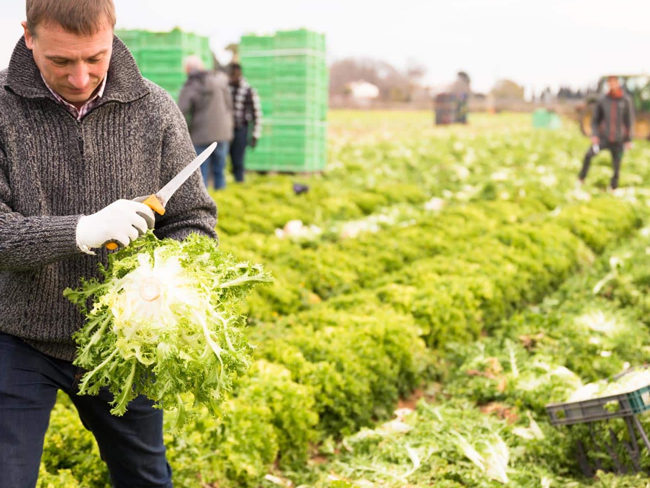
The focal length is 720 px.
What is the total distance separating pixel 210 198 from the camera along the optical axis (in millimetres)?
3012

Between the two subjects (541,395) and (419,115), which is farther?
(419,115)

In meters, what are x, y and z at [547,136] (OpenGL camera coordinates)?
(10.55, 5.07, -33.88)

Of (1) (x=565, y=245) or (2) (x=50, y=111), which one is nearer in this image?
(2) (x=50, y=111)

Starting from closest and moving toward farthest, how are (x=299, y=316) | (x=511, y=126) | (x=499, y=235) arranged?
(x=299, y=316) → (x=499, y=235) → (x=511, y=126)

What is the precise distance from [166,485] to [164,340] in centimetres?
100

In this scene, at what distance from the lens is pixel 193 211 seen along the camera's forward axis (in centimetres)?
307

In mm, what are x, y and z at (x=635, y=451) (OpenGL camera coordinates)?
(1955, -1307, -4469)

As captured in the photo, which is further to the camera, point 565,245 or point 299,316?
point 565,245

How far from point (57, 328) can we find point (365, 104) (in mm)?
70732

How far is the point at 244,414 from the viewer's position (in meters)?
4.89

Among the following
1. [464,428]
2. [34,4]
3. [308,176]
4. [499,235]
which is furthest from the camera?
[308,176]

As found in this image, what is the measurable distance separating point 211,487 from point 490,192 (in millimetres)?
12895

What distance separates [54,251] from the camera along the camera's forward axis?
98.5 inches

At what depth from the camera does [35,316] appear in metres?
2.70

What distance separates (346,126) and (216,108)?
27.6 m

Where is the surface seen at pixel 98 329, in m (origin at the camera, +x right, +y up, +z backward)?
(-0.82, -0.31, -2.66)

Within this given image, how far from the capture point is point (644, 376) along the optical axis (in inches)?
192

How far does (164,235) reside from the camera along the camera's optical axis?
3083 millimetres

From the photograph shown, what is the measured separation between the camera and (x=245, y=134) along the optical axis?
14504mm

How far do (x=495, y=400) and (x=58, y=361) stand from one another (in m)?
3.91

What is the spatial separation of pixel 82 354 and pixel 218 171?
35.7 feet

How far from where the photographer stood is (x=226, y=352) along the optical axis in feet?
8.84
